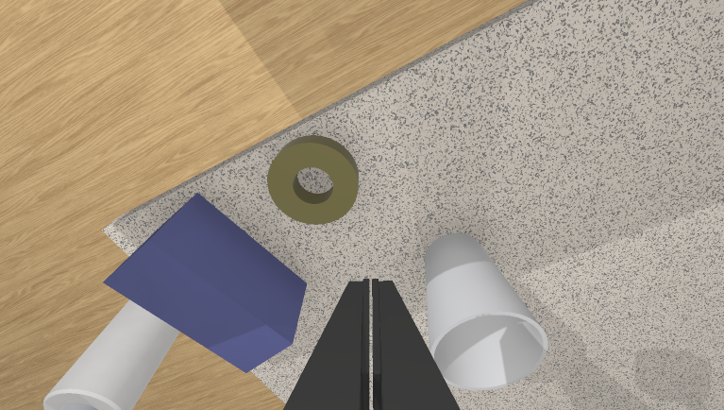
From where this photo was taken, how far away is the cup at (480, 339) (inches)? Number only. 10.8
From where this photo was taken, how far away is the block at (214, 285) (inches)? Number only. 9.9
From where this photo was taken, how far away is the spot at pixel (55, 147) (inches)? Number only. 38.9
From where this photo was taken, how far away is the spot at pixel (511, 162) (inches)? Number only. 10.8
From where this photo was taken, how far away is the spot at pixel (507, 322) (inches)? Number only. 10.5
From where this photo was taken, how far away is the spot at pixel (50, 40) (inches)? Number only. 33.5
